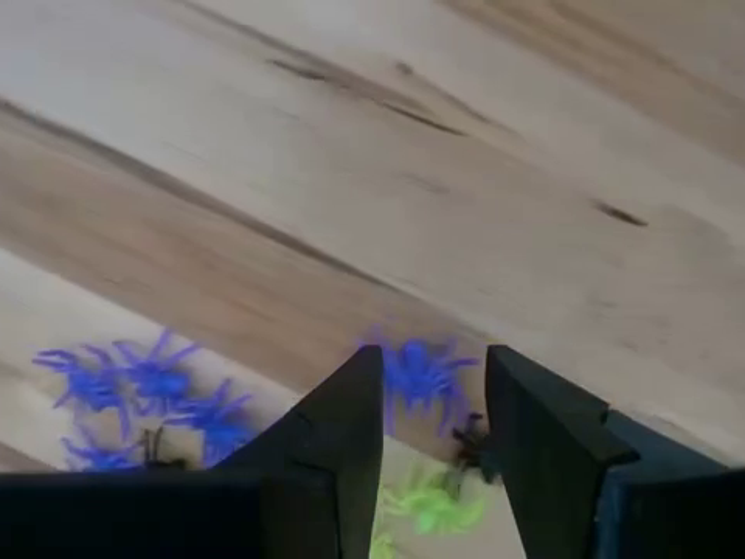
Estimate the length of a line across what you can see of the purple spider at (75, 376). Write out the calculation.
Real size ≈ 2.9 cm
Opposite edges: (36, 357), (122, 399)
Apparent size = √((122 − 36)² + (399 − 357)²) = 96 px
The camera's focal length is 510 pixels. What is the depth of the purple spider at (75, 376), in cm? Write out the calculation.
Depth = focal length × real size / apparent size = 510 × 2.9 / 96 = 15.4 cm
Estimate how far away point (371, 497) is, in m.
0.09
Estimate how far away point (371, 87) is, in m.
0.09
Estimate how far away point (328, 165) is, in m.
0.10
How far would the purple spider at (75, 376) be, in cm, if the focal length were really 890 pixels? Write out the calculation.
Depth = focal length × real size / apparent size = 890 × 2.9 / 96 = 26.9 cm
